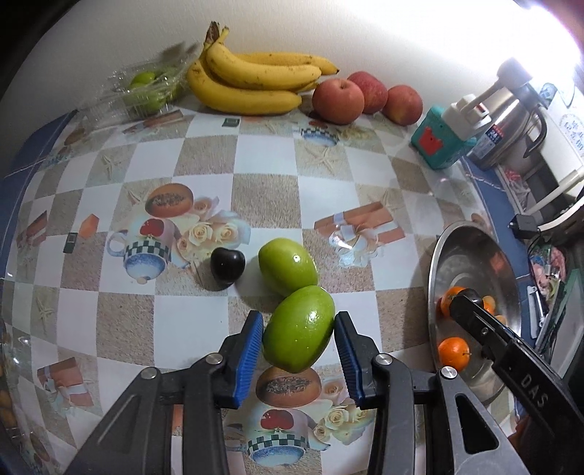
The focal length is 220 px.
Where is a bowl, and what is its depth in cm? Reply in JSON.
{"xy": [467, 258], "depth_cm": 24.8}
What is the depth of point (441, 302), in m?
0.207
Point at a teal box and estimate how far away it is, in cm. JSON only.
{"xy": [434, 139], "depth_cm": 26.5}
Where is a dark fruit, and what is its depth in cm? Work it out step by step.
Pixel: (228, 262)
Edge pixels: (210, 264), (244, 269)
Span in pixels = √((244 - 210)² + (269 - 264)²) = 34 px
Physical span ≈ 2.7 cm
Depth = focal length · physical span / span in pixels = 220 · 2.7 / 34 = 17.5 cm
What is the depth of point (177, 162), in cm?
20.9
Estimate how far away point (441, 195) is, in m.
0.279
